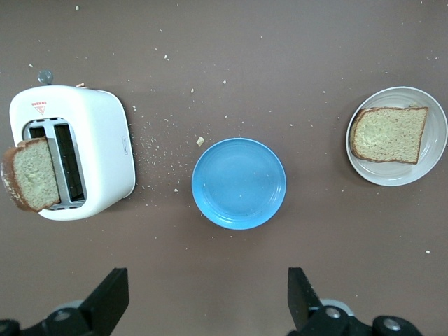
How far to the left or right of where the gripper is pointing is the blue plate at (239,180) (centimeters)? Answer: About 3.7cm to the right.
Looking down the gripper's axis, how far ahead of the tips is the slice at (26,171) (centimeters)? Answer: Roughly 23.1cm ahead of the tips.
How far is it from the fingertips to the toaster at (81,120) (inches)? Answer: The fingertips are 14.5in from the toaster at (81,120).
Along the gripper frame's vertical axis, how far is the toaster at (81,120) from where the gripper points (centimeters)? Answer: It's 11.8cm up.
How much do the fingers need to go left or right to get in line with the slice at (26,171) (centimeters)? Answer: Maybe 28.1cm to the left.
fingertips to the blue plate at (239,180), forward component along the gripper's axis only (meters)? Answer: 0.425m forward.
